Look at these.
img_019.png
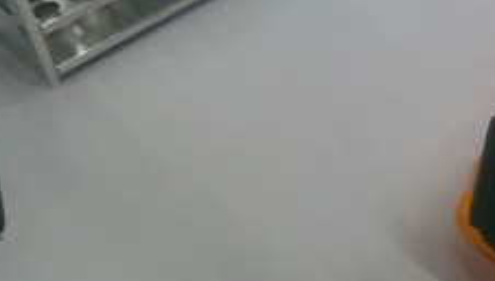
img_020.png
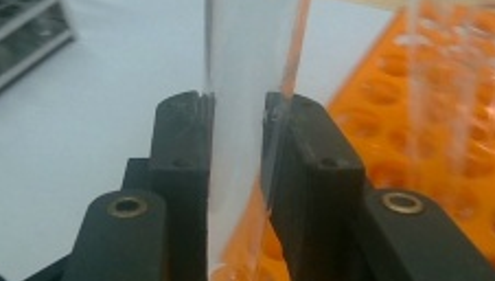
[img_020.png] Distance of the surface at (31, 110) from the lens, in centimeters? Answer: 30.8
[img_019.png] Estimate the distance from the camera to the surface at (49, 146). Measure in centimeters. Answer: 25.7
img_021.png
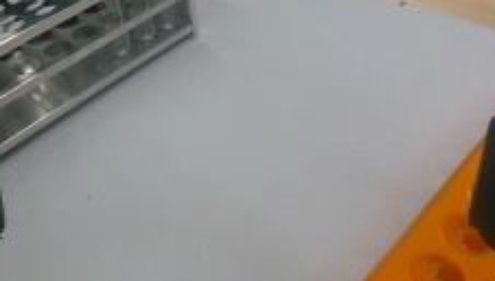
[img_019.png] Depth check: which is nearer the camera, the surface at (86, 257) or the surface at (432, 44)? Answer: surface at (86, 257)
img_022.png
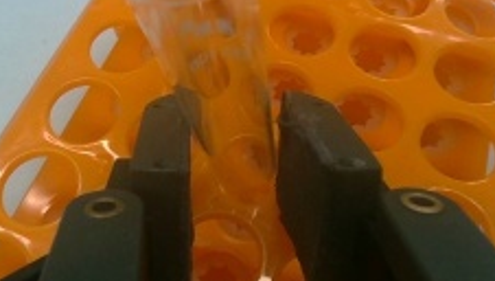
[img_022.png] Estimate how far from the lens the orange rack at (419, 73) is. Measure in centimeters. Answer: 12.9
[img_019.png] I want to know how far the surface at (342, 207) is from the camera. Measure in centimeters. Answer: 22.4
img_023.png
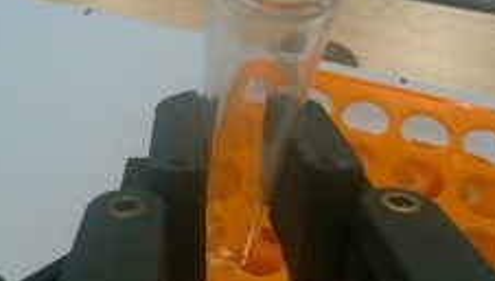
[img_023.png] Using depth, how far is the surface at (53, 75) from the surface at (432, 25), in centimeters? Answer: 24.7
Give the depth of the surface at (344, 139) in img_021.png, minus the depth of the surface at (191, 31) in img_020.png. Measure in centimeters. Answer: -7.1
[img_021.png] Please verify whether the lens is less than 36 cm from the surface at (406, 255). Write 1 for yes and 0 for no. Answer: 1
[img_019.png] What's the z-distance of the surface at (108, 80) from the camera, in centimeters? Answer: 29.5
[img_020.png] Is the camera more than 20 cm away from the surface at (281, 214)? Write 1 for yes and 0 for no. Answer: 0
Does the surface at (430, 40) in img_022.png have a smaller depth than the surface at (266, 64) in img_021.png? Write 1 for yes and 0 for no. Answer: 1
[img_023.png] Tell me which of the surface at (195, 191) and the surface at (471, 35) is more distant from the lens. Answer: surface at (471, 35)
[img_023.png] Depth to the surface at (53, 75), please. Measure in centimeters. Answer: 27.2
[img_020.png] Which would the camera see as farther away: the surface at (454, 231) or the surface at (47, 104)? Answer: surface at (47, 104)
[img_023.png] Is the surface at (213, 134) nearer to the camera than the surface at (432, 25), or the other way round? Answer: surface at (213, 134)
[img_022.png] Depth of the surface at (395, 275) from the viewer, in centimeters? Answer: 6.8
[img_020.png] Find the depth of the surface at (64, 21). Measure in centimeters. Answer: 34.9
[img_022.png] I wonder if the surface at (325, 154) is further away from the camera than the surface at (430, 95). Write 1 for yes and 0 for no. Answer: 0
